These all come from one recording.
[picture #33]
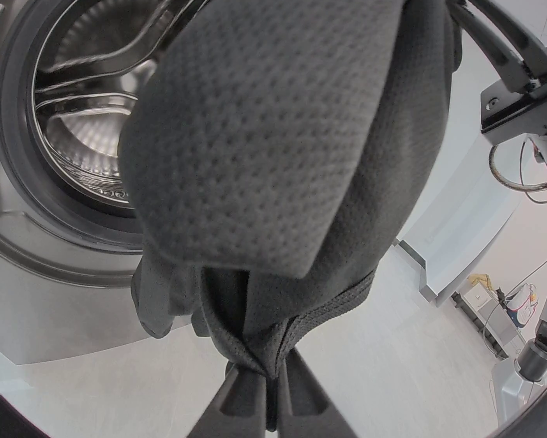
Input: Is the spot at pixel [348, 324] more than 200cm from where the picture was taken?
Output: Nope.
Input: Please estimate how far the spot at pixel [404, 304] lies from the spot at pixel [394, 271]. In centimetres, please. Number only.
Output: 46.4
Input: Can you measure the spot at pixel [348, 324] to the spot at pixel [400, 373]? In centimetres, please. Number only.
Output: 32.6
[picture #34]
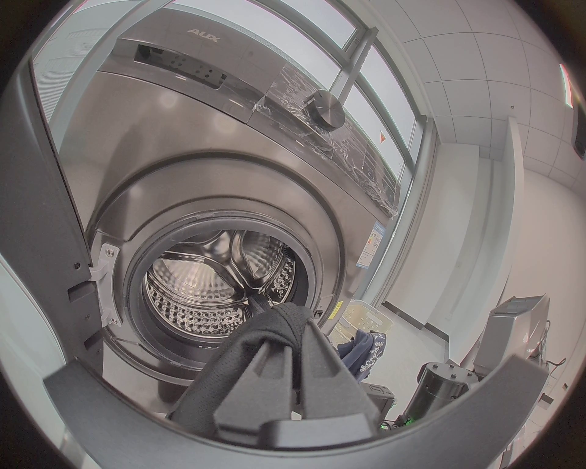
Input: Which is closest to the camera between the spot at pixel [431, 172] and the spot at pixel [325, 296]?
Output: spot at pixel [325, 296]
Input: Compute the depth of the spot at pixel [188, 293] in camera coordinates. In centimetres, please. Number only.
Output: 44.7
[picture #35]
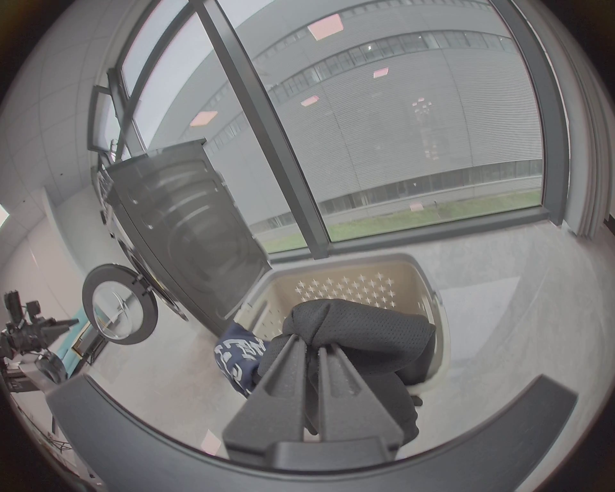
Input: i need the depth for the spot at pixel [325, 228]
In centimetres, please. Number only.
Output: 103.1
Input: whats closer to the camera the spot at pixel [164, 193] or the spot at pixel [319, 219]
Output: spot at pixel [164, 193]
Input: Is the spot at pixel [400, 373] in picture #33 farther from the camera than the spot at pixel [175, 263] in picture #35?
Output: Yep.
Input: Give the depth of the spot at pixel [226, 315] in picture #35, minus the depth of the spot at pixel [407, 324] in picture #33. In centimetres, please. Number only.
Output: -43.0
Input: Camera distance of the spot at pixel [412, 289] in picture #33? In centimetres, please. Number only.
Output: 141.8
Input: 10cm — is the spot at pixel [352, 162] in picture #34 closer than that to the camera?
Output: Nope.
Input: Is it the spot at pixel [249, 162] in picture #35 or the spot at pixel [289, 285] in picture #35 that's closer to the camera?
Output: spot at pixel [289, 285] in picture #35
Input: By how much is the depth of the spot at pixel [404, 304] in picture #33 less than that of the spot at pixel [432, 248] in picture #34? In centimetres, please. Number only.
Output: 55.7
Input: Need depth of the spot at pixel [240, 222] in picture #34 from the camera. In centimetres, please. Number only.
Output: 18.8
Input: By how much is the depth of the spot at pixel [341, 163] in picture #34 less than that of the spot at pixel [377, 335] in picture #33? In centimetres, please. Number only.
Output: 53.8
